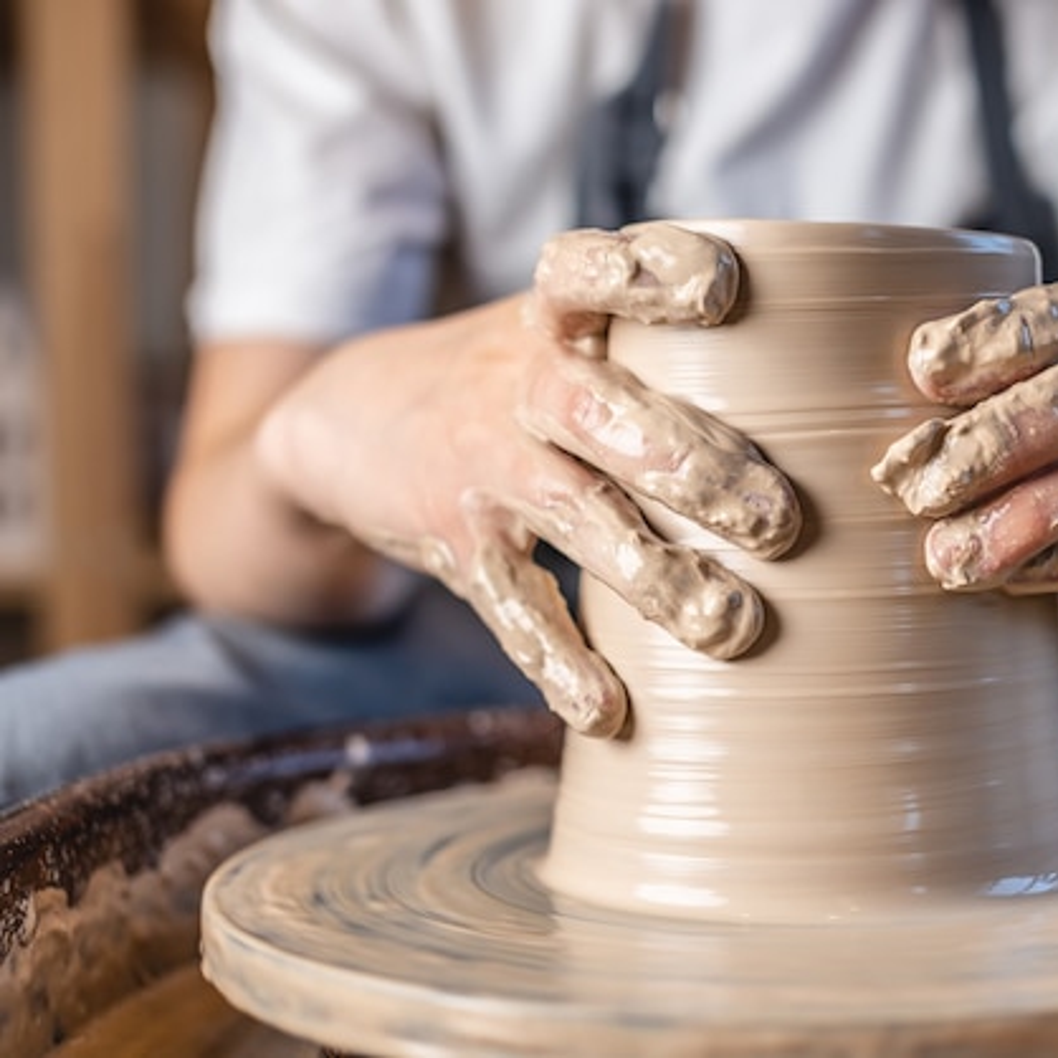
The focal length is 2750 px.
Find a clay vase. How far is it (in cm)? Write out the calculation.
Position in the image: (846, 646)
Opposite edges: (816, 920), (846, 226)
Span in pixels = √((846 − 816)² + (920 − 226)²) = 695 px
Physical span ≈ 20.5 cm
Distance = focal length × physical span ÷ span in pixels = 2750 × 20.5 ÷ 695 = 81.1 cm
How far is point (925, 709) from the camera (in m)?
0.818
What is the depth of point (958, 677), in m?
0.822
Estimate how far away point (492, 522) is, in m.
0.887
